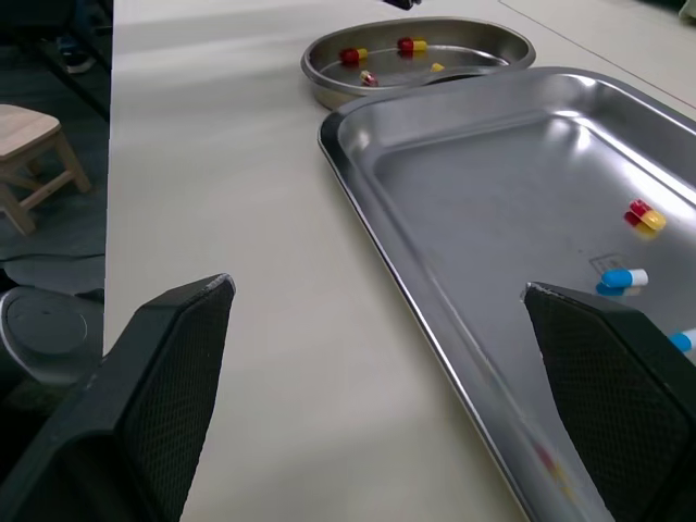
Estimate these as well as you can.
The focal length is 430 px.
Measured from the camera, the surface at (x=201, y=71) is thirty-seven centimetres away.
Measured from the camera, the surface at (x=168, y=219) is twenty-three centimetres away.
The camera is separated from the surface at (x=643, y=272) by nineteen centimetres.
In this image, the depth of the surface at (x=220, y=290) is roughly nine centimetres.
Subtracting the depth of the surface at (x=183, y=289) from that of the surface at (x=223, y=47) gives thirty-two centimetres.
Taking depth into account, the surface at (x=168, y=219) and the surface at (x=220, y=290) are sixteen centimetres apart.
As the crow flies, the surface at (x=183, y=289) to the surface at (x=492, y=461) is twelve centimetres.
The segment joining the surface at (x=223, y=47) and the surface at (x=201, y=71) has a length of six centimetres.
